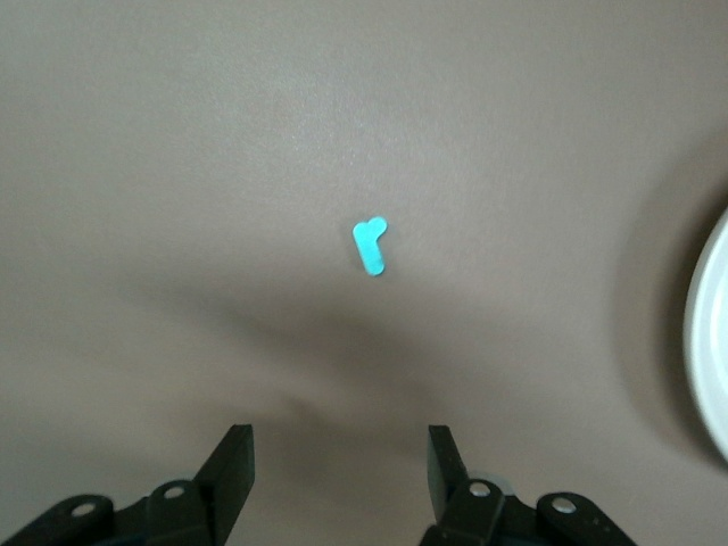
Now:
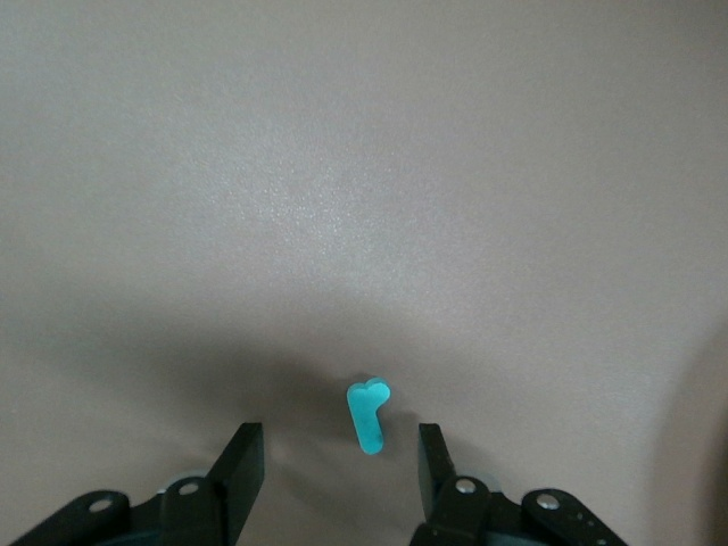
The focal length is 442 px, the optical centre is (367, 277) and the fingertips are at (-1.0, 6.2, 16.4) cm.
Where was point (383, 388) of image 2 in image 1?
[381, 221]
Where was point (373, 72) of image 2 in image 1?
out of view
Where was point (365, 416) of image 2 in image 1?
[368, 244]
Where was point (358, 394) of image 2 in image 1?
[361, 226]
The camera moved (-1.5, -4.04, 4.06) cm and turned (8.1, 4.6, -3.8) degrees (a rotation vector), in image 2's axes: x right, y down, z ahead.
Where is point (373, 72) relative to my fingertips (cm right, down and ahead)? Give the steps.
In image 1: out of view, so can't triangulate
Depth by eye ≈ 17.3 cm
Right of the camera = (x - centre x) × depth / focal length = (373 - 367) × 17.3 / 442 = 0.2 cm
Down from the camera = (y - centre y) × depth / focal length = (72 - 277) × 17.3 / 442 = -8.0 cm
Offset = (right, down, depth) - fingertips = (0.2, -8.0, 17.3) - (-1.0, 6.2, 16.4) = (1.2, -14.2, 0.9) cm
Would the fingertips close on that exact spot? no
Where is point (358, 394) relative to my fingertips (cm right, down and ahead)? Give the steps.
In image 1: (361, 226)
Lens distortion: small
Corrected for the turn = (361, 226) rotated by (-8.1, -4.6, 3.8) degrees = (327, 287)
Parallax in y = 287 - 394 = -107 px
Pixels from centre = 287 - 277 = 10 px
Depth = (focal length × move down - pixels from centre × move ahead) / parallax = (442 × (-4.04) - 10 × 4.06) / (-107) = (-1785.68 - 40.6) / (-107) = -1826.28 / (-107) = 17.1 cm
Right of the camera = (x - centre x) × depth / focal length = (358 - 367) × 17.1 / 442 = -0.3 cm
Down from the camera = (y - centre y) × depth / focal length = (394 - 277) × 17.1 / 442 = 4.5 cm
Offset = (right, down, depth) - fingertips = (-0.3, 4.5, 17.1) - (-1.0, 6.2, 16.4) = (0.7, -1.7, 0.7) cm
Would the fingertips close on that exact spot? maybe
